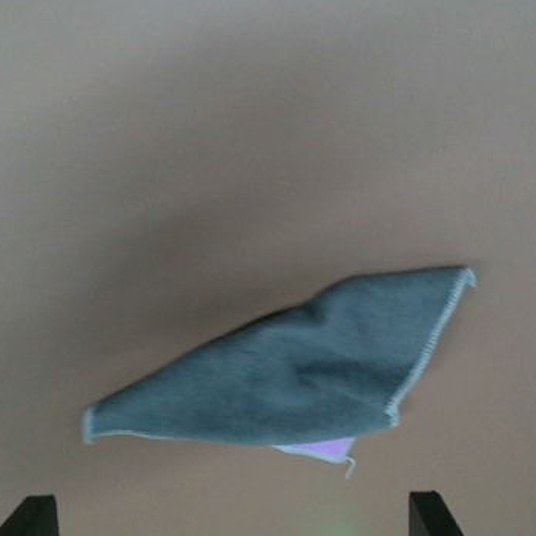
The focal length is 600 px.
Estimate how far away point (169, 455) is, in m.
0.487
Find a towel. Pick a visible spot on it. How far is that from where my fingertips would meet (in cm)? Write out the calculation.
Where the fingertips would meet: pixel (236, 499), depth ~ 16.4 cm
Towel: pixel (321, 372), depth ~ 44.2 cm
Ahead = object depth - fingertip depth = 44.2 - 16.4 = 27.8 cm
Right of the fingertips ~ 4.5 cm
Down from the fingertips ~ 0.6 cm
Straight-line distance = sqrt(ahead**2 + right**2 + down**2) = sqrt(27.8**2 + 4.5**2 + 0.6**2) = 28.2 cm
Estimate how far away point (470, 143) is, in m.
0.375
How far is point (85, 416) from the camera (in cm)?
46.4
